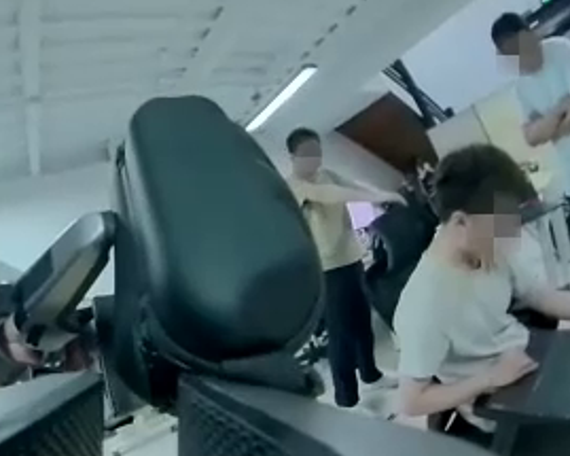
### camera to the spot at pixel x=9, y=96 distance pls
It's about 70.1 inches away.

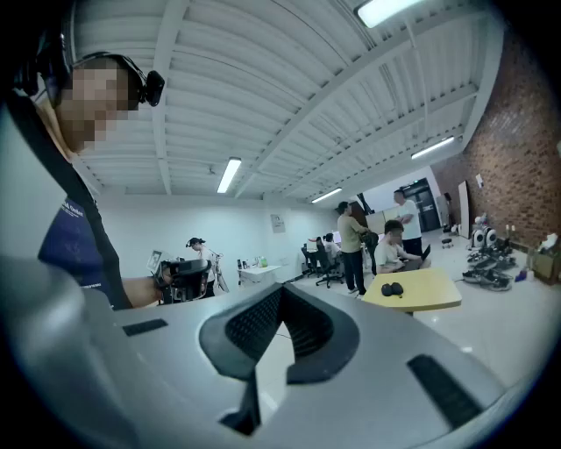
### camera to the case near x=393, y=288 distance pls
It's about 26.5 inches away.

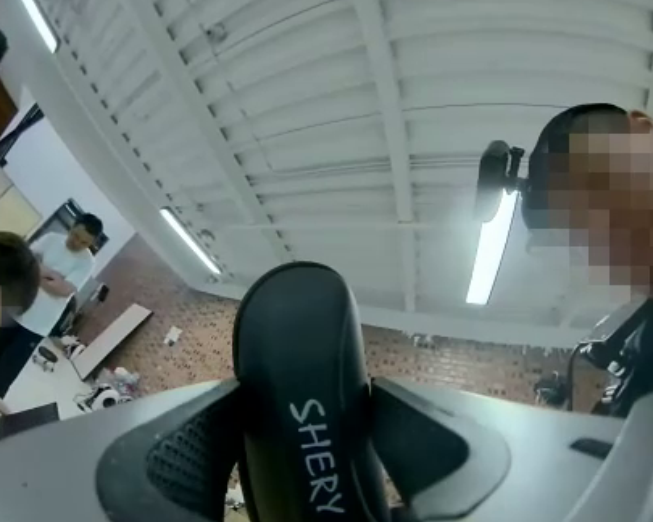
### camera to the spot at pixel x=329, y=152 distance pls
It's about 72.5 inches away.

